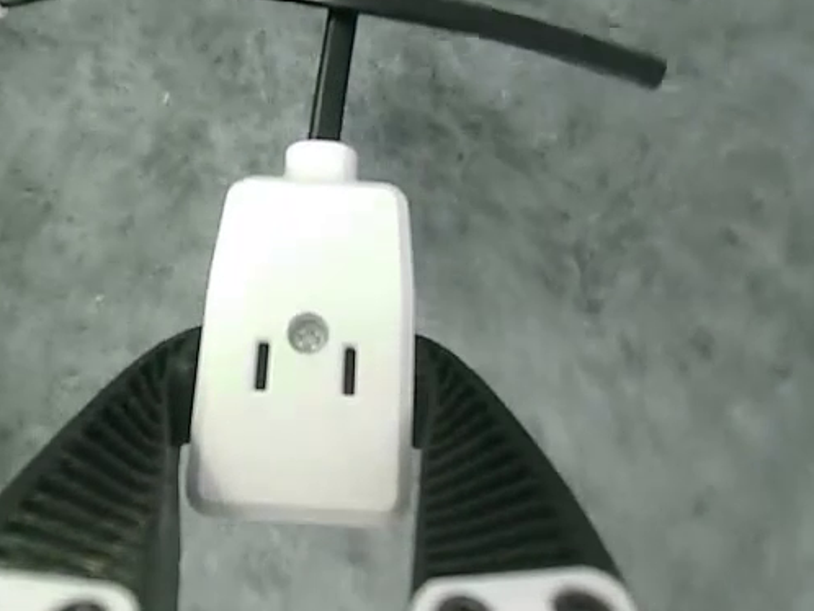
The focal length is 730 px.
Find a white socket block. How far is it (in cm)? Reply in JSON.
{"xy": [301, 420], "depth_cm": 10.8}
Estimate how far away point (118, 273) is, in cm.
16.5
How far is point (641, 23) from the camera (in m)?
0.15
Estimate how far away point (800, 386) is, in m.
0.17
